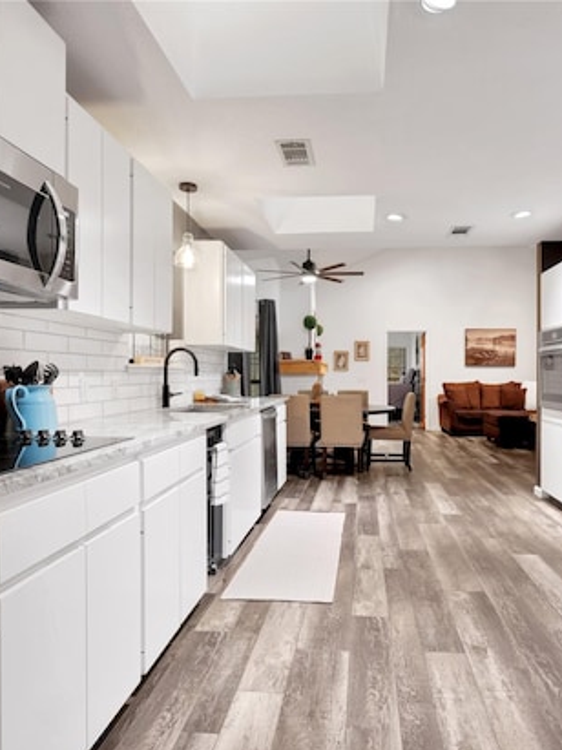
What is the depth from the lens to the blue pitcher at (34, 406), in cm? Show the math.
Edges: (5, 402), (56, 403)
Physical span across the line of sight: about 17.2 cm
Apparent span = sqrt((56 - 5)^2 + (403 - 402)^2) = 51 px
Focal length: about 540 px
Depth = focal length * physical span / apparent span = 540 * 17.2 / 51 = 182.1 cm
